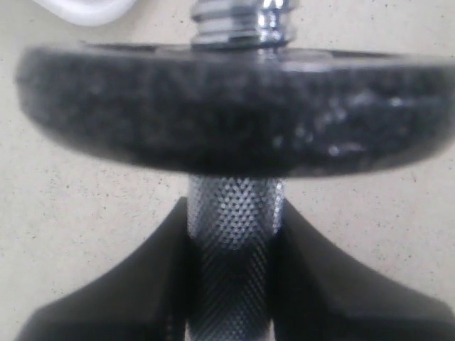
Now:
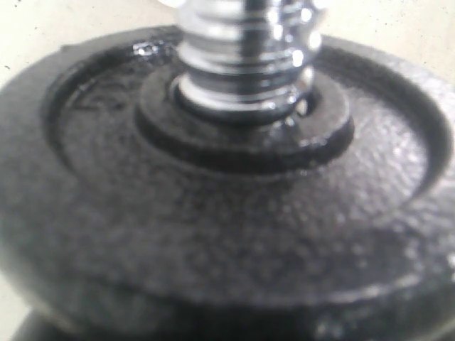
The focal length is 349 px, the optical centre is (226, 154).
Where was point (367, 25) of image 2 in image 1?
out of view
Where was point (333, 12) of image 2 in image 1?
out of view
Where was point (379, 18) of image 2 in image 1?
out of view
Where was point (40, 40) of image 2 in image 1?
out of view
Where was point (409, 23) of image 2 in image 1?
out of view
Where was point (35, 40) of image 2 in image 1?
out of view
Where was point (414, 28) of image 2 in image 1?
out of view
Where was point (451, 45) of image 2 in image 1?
out of view
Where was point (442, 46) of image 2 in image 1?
out of view
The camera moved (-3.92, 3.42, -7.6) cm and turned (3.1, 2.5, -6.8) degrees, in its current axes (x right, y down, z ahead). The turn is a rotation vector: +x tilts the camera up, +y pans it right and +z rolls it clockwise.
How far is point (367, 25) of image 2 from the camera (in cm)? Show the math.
In image 1: out of view, so can't triangulate
Estimated depth ≈ 26.0 cm
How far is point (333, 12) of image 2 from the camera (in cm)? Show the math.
In image 1: out of view, so can't triangulate
Estimated depth ≈ 26.6 cm
